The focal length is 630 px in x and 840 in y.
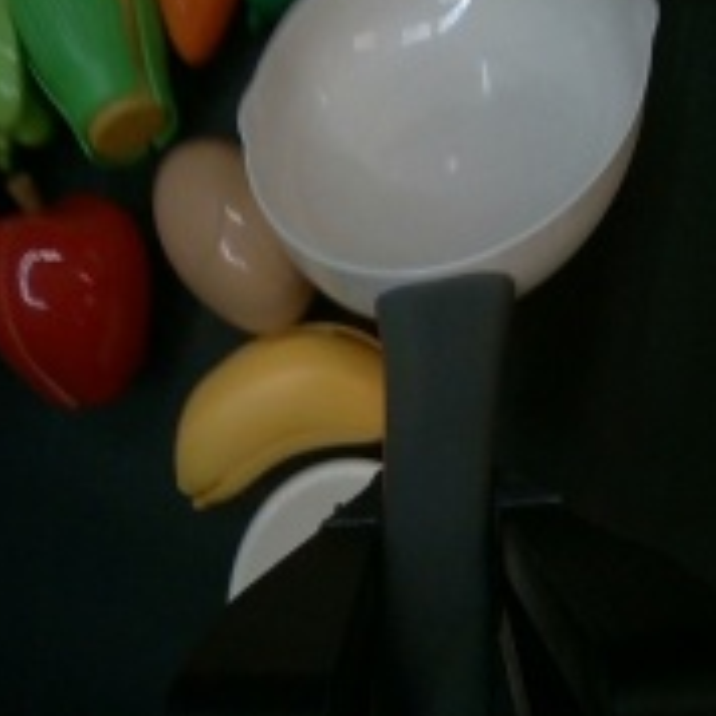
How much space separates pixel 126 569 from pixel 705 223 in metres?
0.244

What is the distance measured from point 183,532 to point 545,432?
0.478 ft

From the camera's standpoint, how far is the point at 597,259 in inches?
8.64

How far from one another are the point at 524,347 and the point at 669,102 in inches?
3.16

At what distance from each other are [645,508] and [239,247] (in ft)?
0.530

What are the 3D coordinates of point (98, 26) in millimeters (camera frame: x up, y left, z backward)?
(79, 81, -211)

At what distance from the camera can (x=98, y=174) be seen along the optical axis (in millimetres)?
249

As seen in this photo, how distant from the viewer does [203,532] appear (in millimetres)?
256

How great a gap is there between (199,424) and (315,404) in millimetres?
41

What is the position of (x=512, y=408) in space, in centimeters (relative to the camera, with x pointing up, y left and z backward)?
(-1.4, -5.8, -22.9)

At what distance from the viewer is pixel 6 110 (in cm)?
22.1

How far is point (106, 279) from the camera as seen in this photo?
215 millimetres

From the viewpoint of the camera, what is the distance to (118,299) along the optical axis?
216 millimetres

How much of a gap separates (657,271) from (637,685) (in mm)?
175

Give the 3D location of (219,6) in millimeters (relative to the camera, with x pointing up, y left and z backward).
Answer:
(87, 45, -216)

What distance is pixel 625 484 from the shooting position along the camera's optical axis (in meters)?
0.225

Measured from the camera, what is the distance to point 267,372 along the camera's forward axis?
0.221 meters

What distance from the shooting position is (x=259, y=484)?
0.249m
